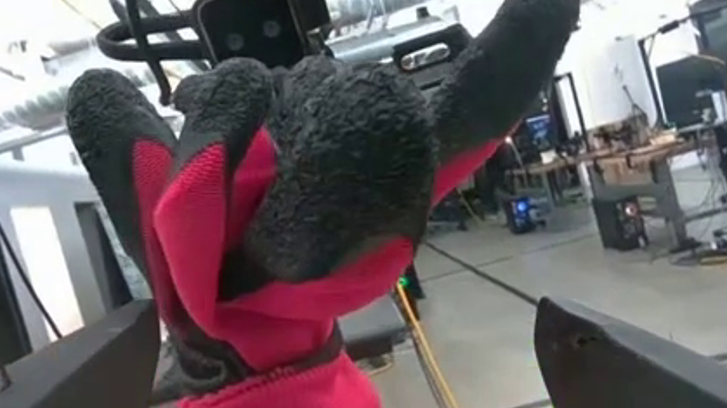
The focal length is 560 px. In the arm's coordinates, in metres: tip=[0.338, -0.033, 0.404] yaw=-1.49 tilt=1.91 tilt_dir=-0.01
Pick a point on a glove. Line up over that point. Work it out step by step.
Glove: at (302, 223)
Where the gripper would land: (351, 321)
Offset right in the picture ≈ -0.005 m
Offset up in the picture ≈ 0.003 m
Picture right, in the arm's axes = (cos(yaw), sin(yaw)) = (cos(-1.49), sin(-1.49)) = (0.081, -0.997)
Picture up, in the arm's axes = (-sin(yaw), cos(yaw)) = (0.997, 0.081)
Move = offset right · picture right + offset up · picture up = -0.005 · (0.081, -0.997) + 0.003 · (0.997, 0.081) = (0.003, 0.005) m
Target = tip + move = (0.338, -0.033) + (0.003, 0.005) = (0.341, -0.028) m
Distance to move = √(0.003² + 0.005²) = 0.006 m
Lined up already (within 0.02 m)? 0.006 < 0.02, so yes
